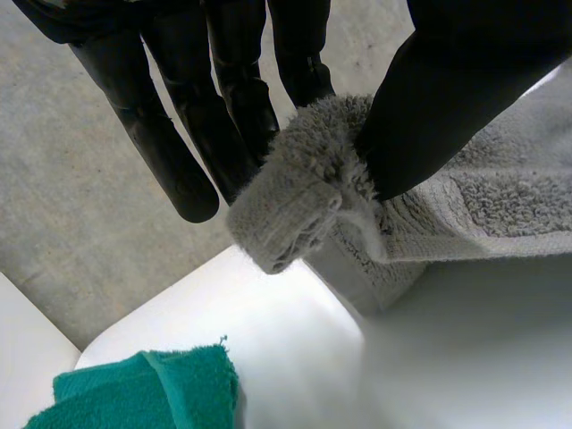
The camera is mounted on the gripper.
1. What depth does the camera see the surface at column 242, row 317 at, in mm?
About 371 mm
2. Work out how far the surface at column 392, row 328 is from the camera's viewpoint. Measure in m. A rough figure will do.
About 0.24 m
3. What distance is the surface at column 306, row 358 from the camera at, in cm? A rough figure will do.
About 27 cm
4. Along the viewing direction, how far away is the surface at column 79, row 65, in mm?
About 504 mm
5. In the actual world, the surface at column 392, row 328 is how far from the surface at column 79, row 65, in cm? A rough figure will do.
About 54 cm
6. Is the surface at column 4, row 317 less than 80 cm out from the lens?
Yes
